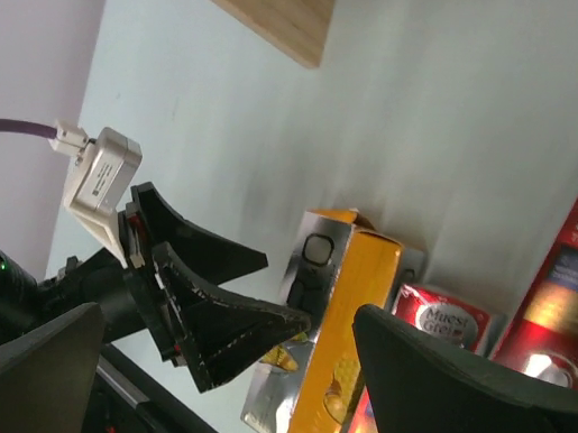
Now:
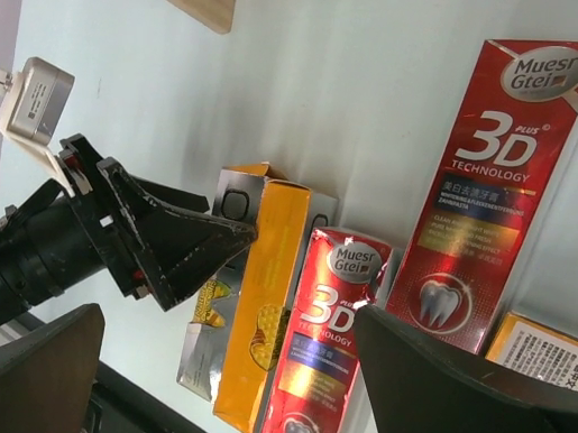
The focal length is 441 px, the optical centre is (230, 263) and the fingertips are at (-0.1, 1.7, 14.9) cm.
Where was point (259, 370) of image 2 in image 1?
[332, 422]
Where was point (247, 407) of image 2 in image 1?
out of view
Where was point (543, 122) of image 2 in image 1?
out of view
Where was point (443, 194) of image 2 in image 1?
[558, 268]
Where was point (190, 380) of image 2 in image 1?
[255, 420]
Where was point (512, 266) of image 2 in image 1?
out of view
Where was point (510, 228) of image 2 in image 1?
out of view
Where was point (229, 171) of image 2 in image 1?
[314, 214]
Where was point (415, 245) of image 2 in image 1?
[521, 318]
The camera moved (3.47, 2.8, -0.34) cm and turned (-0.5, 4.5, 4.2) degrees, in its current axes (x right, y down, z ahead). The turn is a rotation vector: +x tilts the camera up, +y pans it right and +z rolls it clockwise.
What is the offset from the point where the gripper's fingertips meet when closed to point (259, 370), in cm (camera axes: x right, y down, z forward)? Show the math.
In image 1: (332, 422)
Lens distortion: small
Corrected for the turn = (332, 422) rotated by (0.5, -4.5, -4.2) degrees = (307, 409)
Shift in x = 307 − 259 = 48 px
Pixels from centre = 307 − 230 = 77 px
Depth = (focal length × move right − pixels from centre × move ahead) / shift = (441 × 3.47 − 77 × (-0.34)) / 48 = (1530.27 − (-26.18)) / 48 = 1556.45 / 48 = 32.4 cm
Right of the camera = (x − centre x) × depth / focal length = (259 − 230) × 32.4 / 441 = 2.1 cm
Down from the camera = (y − centre y) × depth / focal length = (370 − 263) × 32.4 / 441 = 7.9 cm
From the fingertips = (right, down, depth) − fingertips = (2.1, 7.9, 32.4) − (-0.1, 1.7, 14.9) = (2.2, 6.2, 17.5) cm
Between the fingers? no
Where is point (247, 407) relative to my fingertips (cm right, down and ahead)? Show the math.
In image 1: out of view, so can't triangulate
Depth by eye ≈ 32.5 cm
Right of the camera = (x − centre x) × depth / focal length = (247 − 230) × 32.5 / 441 = 1.3 cm
Down from the camera = (y − centre y) × depth / focal length = (407 − 263) × 32.5 / 441 = 10.6 cm
From the fingertips = (right, down, depth) − fingertips = (1.3, 10.6, 32.5) − (-0.1, 1.7, 14.9) = (1.4, 8.9, 17.6) cm
Between the fingers? no
